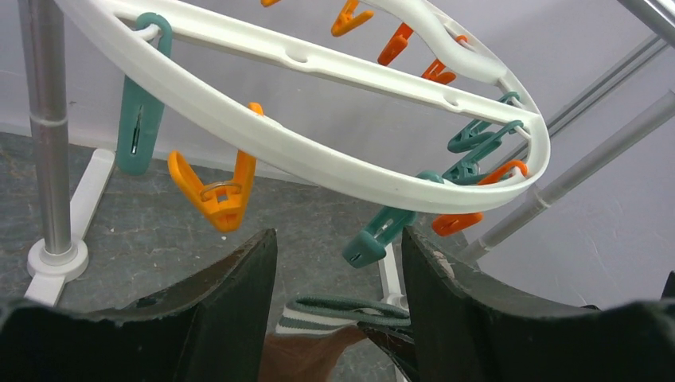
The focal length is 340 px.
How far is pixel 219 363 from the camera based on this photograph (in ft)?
0.254

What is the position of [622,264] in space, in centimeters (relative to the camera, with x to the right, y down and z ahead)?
(53.9, 14.0, 65.8)

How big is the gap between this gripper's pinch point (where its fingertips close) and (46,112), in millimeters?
266

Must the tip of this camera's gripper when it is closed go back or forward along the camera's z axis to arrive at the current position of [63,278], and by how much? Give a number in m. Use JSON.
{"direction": "forward", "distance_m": 0.263}

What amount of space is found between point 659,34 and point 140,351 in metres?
0.382

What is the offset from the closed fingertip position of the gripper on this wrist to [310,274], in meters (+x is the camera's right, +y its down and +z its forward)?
(-0.057, 0.128, 0.466)

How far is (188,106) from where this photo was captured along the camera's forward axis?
0.370 ft

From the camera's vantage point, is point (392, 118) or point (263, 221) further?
point (392, 118)

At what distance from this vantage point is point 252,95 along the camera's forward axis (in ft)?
1.916

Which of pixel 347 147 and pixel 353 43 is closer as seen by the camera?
pixel 353 43

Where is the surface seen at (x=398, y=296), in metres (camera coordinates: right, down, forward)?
(0.105, 0.198, 0.653)

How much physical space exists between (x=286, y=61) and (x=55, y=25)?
0.599 ft

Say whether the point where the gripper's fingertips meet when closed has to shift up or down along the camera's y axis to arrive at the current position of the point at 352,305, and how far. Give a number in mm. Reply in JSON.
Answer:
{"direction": "down", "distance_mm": 48}

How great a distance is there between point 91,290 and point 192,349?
0.483 meters

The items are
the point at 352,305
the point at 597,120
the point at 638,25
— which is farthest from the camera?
the point at 597,120

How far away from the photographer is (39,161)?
0.299 m

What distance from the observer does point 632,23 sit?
63.6 centimetres

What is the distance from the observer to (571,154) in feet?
2.514

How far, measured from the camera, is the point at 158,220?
21.06 inches

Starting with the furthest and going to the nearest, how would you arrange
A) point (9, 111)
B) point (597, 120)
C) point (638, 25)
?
point (597, 120) → point (638, 25) → point (9, 111)

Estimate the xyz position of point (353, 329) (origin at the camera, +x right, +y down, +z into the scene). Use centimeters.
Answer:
(0.7, 8.8, 21.9)

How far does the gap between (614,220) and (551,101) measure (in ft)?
0.917

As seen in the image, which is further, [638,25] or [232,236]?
[638,25]

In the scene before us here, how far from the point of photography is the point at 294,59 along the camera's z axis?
6.19 inches

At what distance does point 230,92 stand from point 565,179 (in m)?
0.500

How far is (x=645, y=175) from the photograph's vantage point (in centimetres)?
64.8

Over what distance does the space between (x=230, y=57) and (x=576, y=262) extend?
783 mm
